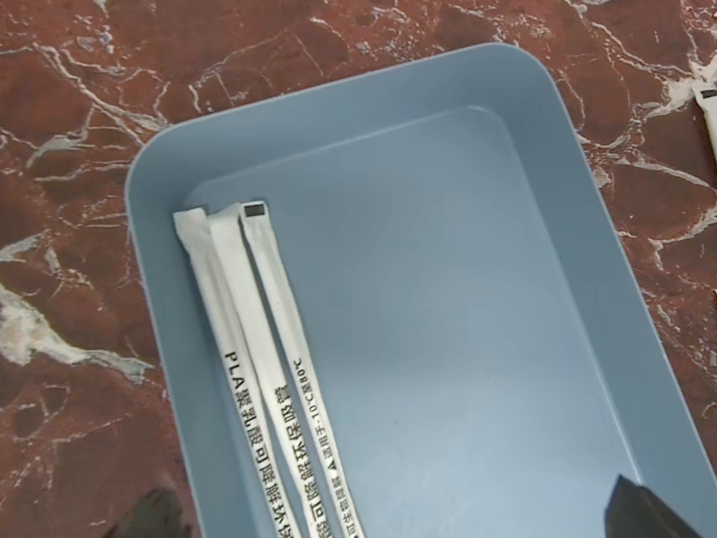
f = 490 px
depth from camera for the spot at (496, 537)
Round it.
about 21 cm
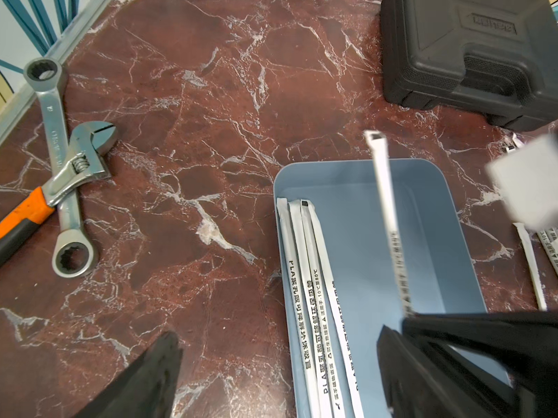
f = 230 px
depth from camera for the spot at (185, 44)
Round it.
about 30 cm
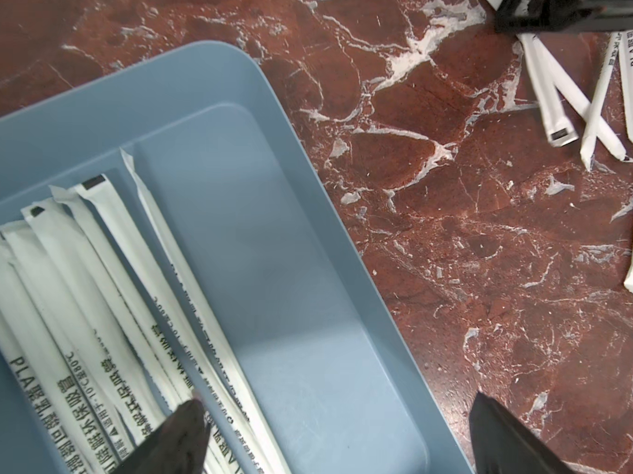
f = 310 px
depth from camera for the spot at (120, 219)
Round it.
about 17 cm
